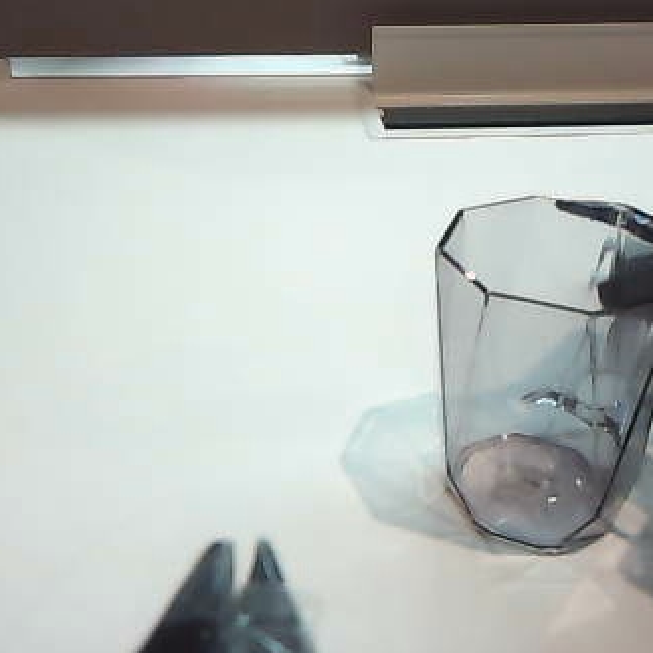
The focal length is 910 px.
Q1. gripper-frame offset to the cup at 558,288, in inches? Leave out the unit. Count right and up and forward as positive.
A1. 3.5, -4.2, 8.4

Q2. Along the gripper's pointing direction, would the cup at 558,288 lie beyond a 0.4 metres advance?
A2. No

